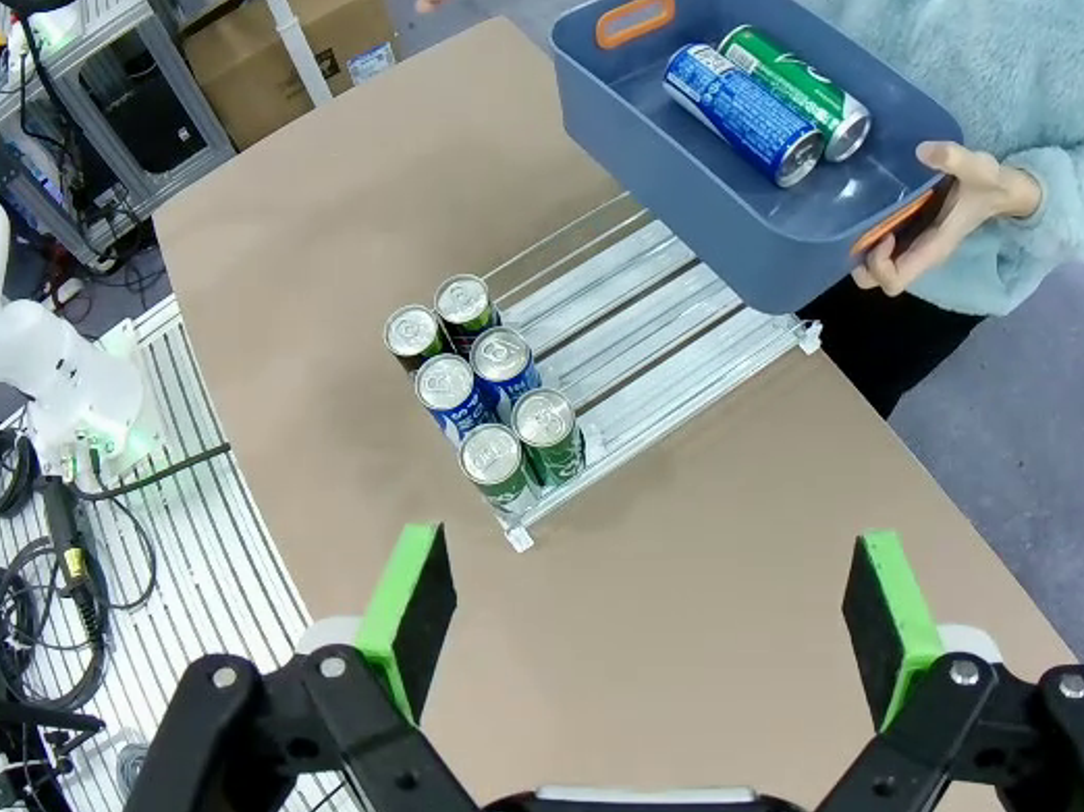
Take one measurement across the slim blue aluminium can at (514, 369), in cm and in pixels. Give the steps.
Actual size ≈ 4.6 cm
Opposite edges: (483, 382), (533, 362)
Size in pixels = sqrt((533 - 483)^2 + (382 - 362)^2) = 54 px
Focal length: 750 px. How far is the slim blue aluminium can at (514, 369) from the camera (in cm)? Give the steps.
Distance from the camera = focal length * actual size / size in pixels = 750 * 4.6 / 54 = 63.9 cm
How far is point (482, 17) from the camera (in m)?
2.274
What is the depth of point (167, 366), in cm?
94.3
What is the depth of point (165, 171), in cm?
184.3
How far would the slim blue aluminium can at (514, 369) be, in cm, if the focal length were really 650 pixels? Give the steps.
Distance from the camera = focal length * actual size / size in pixels = 650 * 4.6 / 54 = 55.4 cm
